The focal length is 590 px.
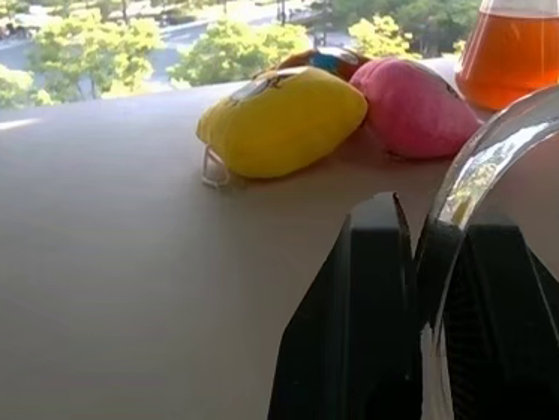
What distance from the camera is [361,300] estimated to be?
6.9 centimetres

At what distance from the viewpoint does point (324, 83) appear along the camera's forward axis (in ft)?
1.24

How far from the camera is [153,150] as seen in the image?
439 millimetres

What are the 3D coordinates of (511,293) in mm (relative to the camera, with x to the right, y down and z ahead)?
(27, 10, 69)

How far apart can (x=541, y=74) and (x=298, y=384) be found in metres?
0.44

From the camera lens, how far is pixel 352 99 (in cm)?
38.2

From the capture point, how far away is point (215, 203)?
360mm

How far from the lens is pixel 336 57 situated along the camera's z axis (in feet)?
1.50

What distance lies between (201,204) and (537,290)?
299mm

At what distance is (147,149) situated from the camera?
442 millimetres

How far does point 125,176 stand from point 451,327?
34.4cm

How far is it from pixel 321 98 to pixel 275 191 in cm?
6.4

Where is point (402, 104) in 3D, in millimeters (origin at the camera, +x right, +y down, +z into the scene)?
(79, -68, 381)

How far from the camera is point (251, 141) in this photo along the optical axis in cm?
36.5

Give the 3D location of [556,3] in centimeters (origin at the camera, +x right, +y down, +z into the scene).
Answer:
(21.6, -16.1, 44.1)

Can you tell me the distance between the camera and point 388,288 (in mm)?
70
